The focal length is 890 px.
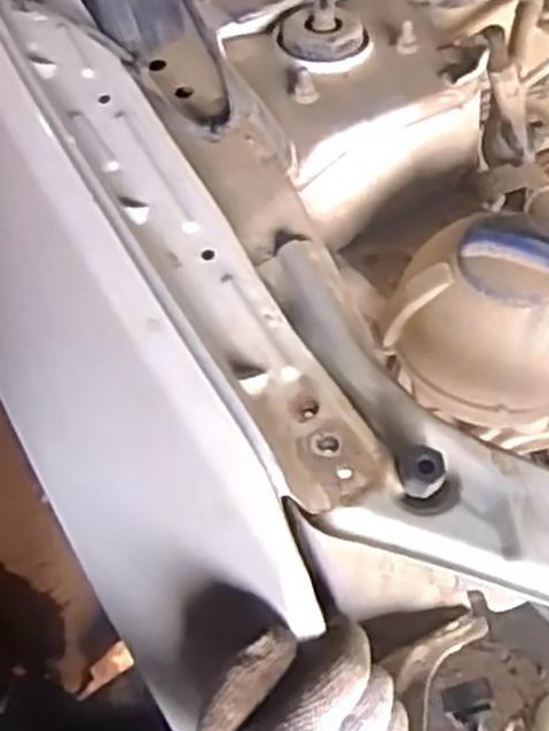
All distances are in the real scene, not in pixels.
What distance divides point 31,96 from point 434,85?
11.50 inches

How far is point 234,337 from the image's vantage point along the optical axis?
55.4cm

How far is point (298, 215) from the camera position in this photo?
2.053ft

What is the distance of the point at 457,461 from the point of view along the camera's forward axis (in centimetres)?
49.5

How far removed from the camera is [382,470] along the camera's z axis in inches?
19.72

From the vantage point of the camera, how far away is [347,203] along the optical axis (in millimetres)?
673

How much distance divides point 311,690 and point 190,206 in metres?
0.318

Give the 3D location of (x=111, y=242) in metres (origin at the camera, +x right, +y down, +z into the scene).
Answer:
(-0.096, -0.073, 0.542)

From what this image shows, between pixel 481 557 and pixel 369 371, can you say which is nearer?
pixel 481 557

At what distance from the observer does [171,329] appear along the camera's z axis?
51.3cm

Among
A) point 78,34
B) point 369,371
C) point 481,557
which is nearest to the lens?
point 481,557

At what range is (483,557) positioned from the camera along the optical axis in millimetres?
467

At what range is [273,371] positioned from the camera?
54.2 centimetres

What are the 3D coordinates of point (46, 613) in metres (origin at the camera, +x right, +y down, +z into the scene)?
(-0.396, 0.436, 1.565)

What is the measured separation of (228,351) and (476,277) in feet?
0.559

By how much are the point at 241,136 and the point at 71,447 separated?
0.832ft

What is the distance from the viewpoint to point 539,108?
111.3 cm

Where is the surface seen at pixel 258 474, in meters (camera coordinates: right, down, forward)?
(-0.008, 0.059, 0.473)

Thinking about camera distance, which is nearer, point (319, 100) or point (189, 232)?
point (189, 232)

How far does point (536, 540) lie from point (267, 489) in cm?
14.6

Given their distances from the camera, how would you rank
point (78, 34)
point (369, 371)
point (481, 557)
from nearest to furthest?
point (481, 557)
point (369, 371)
point (78, 34)

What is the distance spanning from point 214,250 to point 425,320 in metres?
0.148
